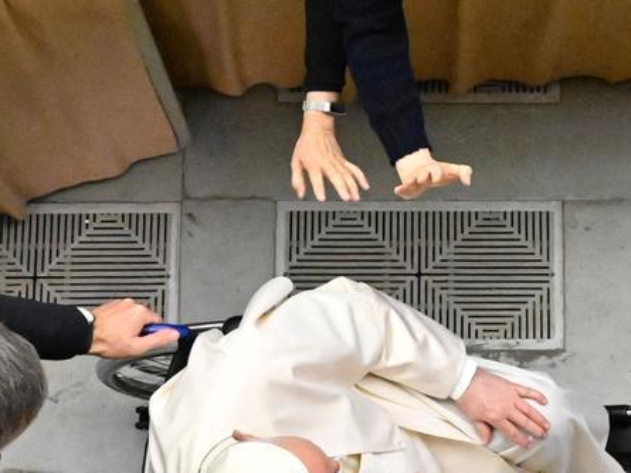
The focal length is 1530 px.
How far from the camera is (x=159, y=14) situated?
12.4 ft

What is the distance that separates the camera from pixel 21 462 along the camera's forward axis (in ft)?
13.1

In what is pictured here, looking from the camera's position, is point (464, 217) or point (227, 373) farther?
point (464, 217)

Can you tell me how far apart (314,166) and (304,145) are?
0.06 m

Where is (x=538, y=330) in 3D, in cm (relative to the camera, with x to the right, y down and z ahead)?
(58, 24, 402)

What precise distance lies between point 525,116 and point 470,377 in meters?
1.11

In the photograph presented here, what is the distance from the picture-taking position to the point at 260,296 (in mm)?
3093

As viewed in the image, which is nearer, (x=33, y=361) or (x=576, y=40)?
(x=33, y=361)

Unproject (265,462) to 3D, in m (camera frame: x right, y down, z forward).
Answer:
(-0.09, 0.39, 2.68)

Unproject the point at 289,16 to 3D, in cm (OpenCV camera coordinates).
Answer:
(-6, -54, 376)

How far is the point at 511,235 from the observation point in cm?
408

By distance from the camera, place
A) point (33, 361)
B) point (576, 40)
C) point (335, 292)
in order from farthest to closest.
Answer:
point (576, 40)
point (335, 292)
point (33, 361)

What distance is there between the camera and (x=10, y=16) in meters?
3.37

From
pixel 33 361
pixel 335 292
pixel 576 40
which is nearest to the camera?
pixel 33 361

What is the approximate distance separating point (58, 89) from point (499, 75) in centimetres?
119

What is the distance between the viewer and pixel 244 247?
413cm

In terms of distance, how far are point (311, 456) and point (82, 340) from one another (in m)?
0.61

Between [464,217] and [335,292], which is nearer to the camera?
[335,292]

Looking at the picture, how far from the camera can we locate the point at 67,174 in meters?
4.10

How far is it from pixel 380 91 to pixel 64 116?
38.6 inches

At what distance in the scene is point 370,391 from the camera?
3244mm

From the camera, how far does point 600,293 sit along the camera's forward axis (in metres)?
4.03

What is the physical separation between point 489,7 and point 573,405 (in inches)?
38.4
